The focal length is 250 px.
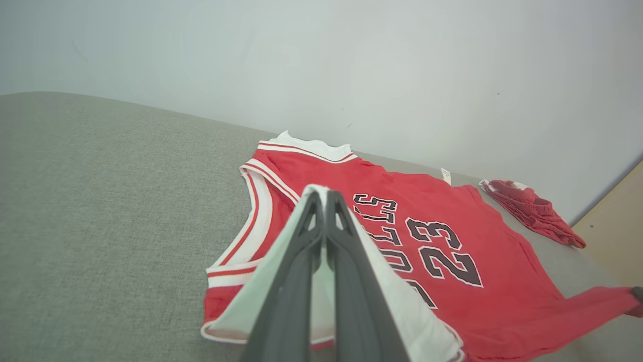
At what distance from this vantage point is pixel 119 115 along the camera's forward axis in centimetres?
33.8

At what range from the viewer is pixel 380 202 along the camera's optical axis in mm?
347

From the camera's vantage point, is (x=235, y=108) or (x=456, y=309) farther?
(x=235, y=108)

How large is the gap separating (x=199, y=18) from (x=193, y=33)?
0.100ft

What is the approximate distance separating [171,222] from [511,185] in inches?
24.22

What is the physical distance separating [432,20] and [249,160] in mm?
541

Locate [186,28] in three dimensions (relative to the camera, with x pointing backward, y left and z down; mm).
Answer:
(-472, 274, -327)

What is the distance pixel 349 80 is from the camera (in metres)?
0.59

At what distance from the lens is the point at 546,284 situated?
0.33m

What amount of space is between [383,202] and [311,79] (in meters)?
0.38

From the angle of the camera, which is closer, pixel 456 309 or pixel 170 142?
pixel 456 309

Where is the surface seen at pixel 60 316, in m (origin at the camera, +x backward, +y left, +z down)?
(-0.143, 0.167, 0.079)

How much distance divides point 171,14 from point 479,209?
2.270ft

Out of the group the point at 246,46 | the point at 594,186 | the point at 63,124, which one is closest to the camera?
the point at 63,124

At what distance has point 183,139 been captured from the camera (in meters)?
0.33

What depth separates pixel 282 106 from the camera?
595 millimetres

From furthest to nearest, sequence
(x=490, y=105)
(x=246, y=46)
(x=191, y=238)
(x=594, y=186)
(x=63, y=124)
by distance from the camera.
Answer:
(x=594, y=186), (x=490, y=105), (x=246, y=46), (x=63, y=124), (x=191, y=238)

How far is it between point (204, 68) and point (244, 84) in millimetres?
88

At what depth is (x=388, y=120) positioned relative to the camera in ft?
2.19

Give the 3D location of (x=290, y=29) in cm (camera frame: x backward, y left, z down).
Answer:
(-50.9, 6.9, -34.4)

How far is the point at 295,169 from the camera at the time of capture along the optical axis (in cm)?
33.6

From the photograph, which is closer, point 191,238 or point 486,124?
point 191,238

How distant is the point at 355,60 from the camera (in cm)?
56.7
